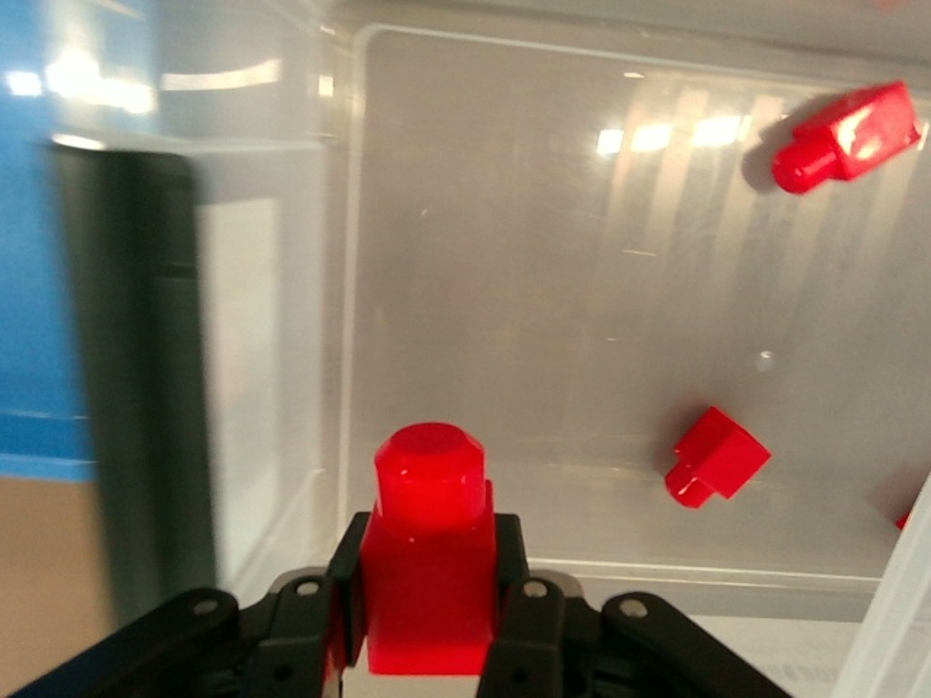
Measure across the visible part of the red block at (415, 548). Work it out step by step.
Actual size ≈ 3.1 cm
Edge pixels: (362, 548), (495, 548)
Size in pixels = 495 − 362 = 133 px
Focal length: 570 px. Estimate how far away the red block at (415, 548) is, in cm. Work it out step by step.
Distance from the camera = focal length × actual size ÷ size in pixels = 570 × 3.1 ÷ 133 = 13.3 cm
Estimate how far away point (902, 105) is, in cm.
26.0
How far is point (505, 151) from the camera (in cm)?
29.0
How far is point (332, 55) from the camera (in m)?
0.272
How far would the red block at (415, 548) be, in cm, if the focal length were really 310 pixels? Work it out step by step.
Distance from the camera = focal length × actual size ÷ size in pixels = 310 × 3.1 ÷ 133 = 7.2 cm
